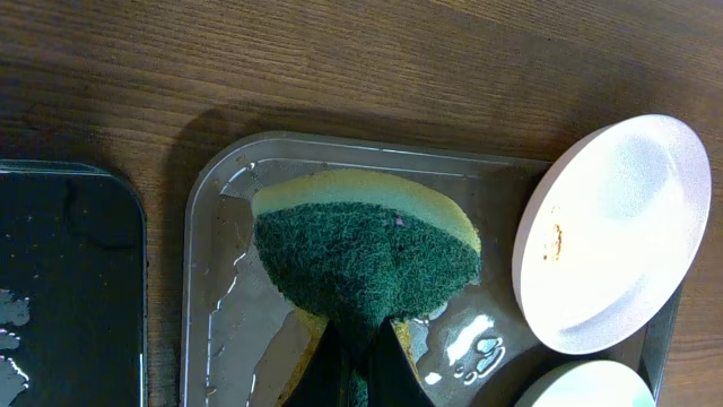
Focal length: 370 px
Tell me how far into the scene the sponge seen at (362, 254) sits, measured from the camera.
=> Around 85 mm
I'd like the distance from the camera to the black tray seen at (68, 282).
=> Around 182 mm
Where along the depth axis is point (106, 260), counting from the camera?
=> Around 187 mm
Checking: how far is point (582, 234) from my camera right now?
=> Around 292 mm
i need the depth for point (607, 80)
=> Around 288 mm
Depth ordering question: point (697, 340) in front of point (476, 200) relative to the camera? Reply YES or NO.
=> NO
